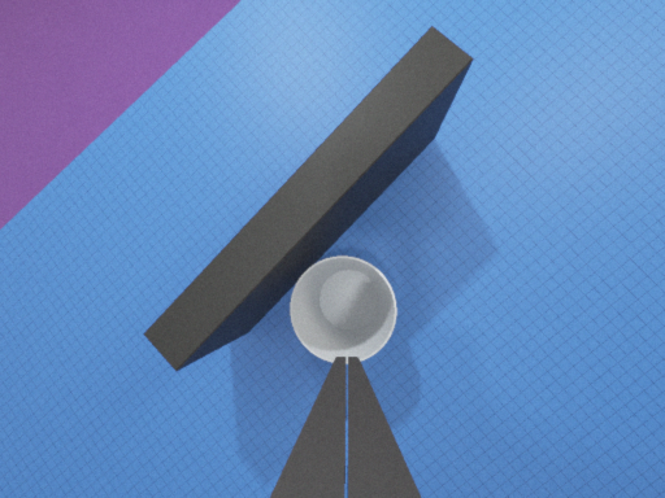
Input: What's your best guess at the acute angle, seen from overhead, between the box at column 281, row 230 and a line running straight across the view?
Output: about 46 degrees
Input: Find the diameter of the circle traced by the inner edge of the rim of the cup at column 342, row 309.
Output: about 7.0 cm
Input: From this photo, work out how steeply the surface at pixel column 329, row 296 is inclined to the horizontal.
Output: about 0 degrees
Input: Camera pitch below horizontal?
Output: about 82 degrees
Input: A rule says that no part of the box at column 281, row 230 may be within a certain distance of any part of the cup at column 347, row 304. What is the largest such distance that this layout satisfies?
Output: about 0.8 cm
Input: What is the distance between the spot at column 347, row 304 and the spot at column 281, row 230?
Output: about 12.3 cm
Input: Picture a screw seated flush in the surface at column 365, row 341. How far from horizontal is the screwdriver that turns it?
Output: about 8 degrees
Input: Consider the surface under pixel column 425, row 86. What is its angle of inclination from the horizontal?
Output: about 0 degrees
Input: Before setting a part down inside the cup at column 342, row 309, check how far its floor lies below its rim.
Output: about 6.3 cm
